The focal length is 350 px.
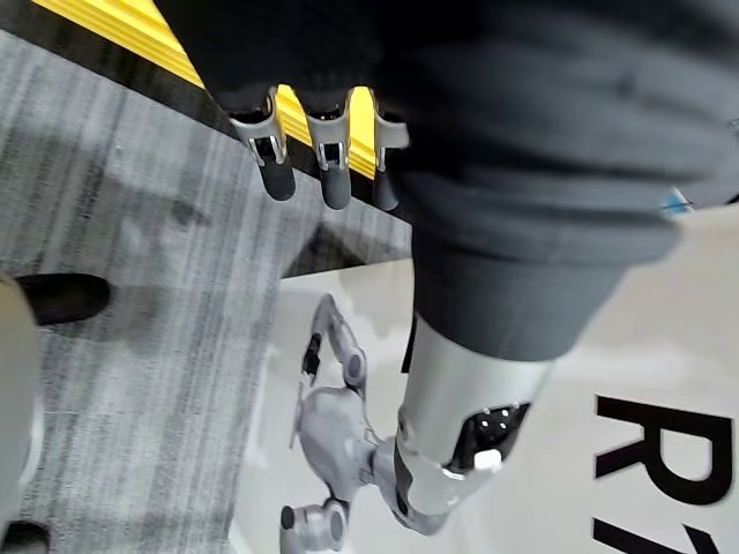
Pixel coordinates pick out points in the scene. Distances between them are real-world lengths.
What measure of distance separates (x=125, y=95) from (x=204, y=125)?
11.5 centimetres

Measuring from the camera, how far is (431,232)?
60 mm

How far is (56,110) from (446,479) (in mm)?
690

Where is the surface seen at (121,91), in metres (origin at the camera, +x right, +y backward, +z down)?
(-0.398, -0.544, -0.301)

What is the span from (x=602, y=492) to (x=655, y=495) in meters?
0.024

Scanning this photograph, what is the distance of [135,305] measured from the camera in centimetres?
54.1

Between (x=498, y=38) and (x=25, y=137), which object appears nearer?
(x=498, y=38)

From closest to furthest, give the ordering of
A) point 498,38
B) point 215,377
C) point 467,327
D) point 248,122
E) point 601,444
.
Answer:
point 498,38 < point 467,327 < point 248,122 < point 601,444 < point 215,377

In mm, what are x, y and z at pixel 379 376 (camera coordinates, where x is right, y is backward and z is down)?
(1, -336, 87)

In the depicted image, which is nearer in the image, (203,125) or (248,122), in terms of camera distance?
(248,122)

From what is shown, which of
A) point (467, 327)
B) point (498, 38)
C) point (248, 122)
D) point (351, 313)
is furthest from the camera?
point (351, 313)

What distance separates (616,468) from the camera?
0.596 feet

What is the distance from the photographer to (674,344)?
0.579 ft

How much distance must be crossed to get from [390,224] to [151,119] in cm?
48.1

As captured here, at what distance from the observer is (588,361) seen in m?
0.204

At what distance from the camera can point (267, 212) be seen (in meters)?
0.664

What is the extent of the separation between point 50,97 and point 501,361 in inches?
27.67

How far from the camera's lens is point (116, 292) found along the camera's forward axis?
0.526 m

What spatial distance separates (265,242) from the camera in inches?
25.82

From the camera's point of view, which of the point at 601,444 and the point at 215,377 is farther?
the point at 215,377

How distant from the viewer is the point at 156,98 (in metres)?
0.582

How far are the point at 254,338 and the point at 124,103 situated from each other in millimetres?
424

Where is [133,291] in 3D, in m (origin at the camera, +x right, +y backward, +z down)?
(-0.377, -0.539, 0.008)
